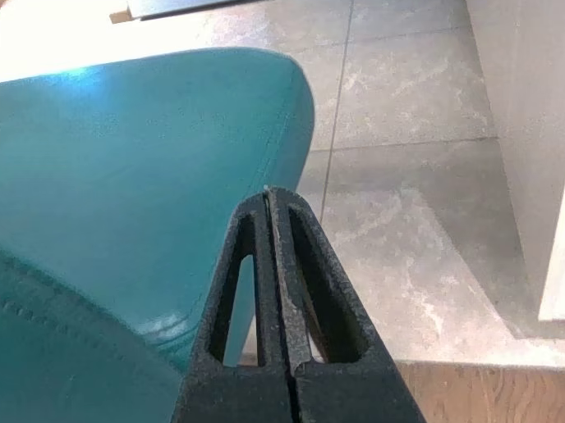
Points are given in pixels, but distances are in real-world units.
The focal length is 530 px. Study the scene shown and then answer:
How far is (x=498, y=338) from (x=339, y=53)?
3.679 ft

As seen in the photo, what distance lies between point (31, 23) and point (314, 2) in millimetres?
1654

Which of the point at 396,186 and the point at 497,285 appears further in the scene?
the point at 396,186

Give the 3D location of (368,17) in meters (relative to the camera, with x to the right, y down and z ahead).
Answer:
(0.288, -0.670, 1.884)

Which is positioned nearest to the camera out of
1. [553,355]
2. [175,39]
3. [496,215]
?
[553,355]

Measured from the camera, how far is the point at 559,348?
0.853 m

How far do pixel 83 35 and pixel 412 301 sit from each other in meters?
2.153

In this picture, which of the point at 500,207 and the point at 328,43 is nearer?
the point at 500,207

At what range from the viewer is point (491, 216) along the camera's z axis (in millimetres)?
1093

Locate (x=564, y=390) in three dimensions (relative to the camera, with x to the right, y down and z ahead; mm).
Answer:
(404, 260, 803)

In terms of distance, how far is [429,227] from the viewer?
110.1 centimetres

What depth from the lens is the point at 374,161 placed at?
1.300 meters

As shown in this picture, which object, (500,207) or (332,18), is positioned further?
(332,18)

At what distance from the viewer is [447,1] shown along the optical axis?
182.5 centimetres

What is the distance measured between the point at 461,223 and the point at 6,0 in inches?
125.46

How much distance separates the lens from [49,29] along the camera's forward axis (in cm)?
264.3

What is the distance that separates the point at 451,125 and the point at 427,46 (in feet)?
1.343

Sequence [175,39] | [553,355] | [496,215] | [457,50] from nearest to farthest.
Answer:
1. [553,355]
2. [496,215]
3. [457,50]
4. [175,39]

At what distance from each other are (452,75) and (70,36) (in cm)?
184.4

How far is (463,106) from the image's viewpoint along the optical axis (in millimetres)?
1394

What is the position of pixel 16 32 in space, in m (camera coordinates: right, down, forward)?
(-1.450, -0.980, 2.764)

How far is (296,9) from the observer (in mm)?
2085

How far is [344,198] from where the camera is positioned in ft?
3.986
